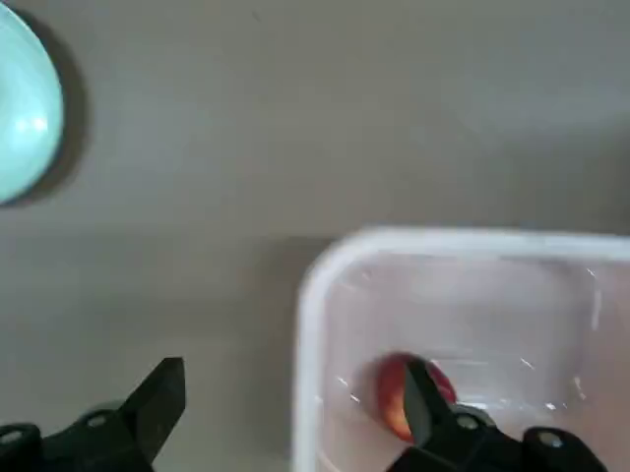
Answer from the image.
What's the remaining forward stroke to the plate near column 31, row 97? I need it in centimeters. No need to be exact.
About 23 centimeters.
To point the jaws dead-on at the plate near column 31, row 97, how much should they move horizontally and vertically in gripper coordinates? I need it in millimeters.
Left by 275 millimeters, up by 163 millimeters.
